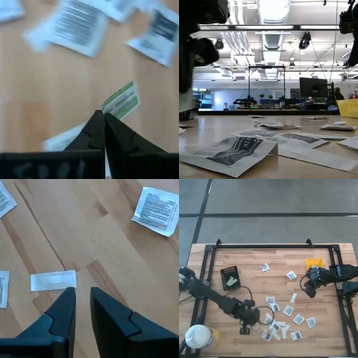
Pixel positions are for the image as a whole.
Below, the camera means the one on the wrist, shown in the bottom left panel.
How much length does the narrow plain white strip located at (53, 280) have? Reply in plain English.
A ruler laid along the narrow plain white strip located at (53, 280) would read about 6.1 cm.
How broad is the narrow plain white strip located at (53, 280)? Reply in plain English.
From the image, the width of the narrow plain white strip located at (53, 280) is estimated at 2.3 cm.
